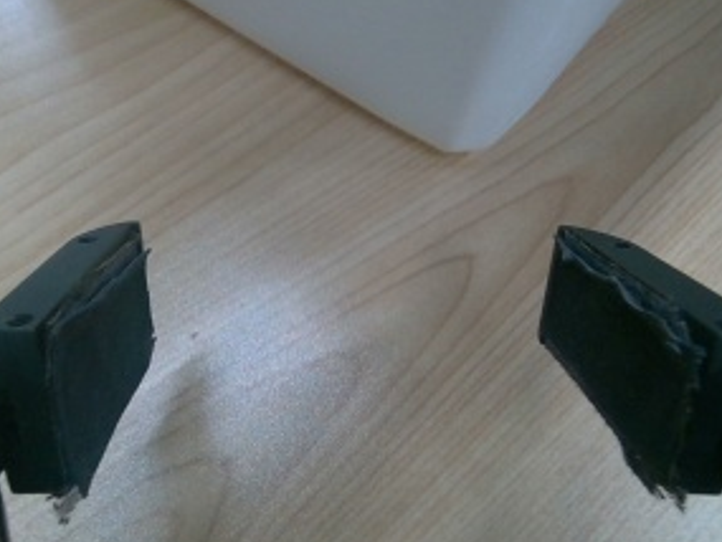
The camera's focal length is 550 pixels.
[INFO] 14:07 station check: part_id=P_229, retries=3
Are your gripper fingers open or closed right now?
They are open, with nothing held between them.
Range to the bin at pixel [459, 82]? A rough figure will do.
13 cm.
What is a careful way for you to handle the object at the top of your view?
Approach it slowly and grip it gently, so you don't scratch it or knock it over.
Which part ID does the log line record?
P_229
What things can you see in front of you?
A smooth white object, a wood-grain surface and two dark gripper fingers.
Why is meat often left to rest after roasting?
Resting lets the juices settle, so less of them run out when the meat is cut.
